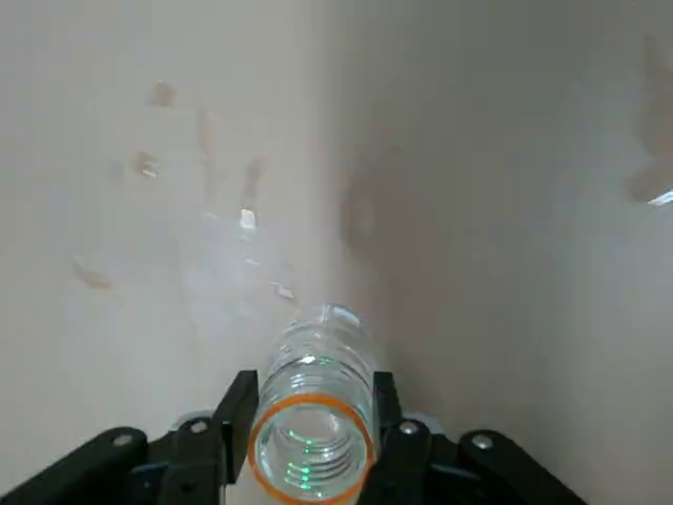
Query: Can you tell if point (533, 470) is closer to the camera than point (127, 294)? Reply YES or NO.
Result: YES
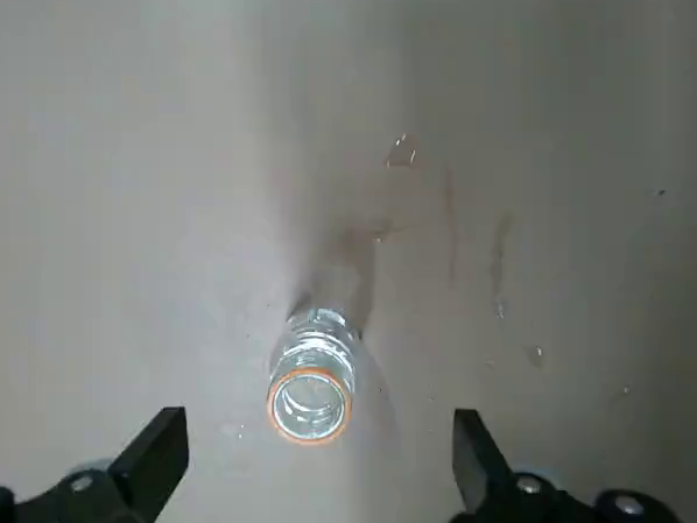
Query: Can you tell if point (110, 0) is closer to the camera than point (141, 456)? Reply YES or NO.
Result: NO
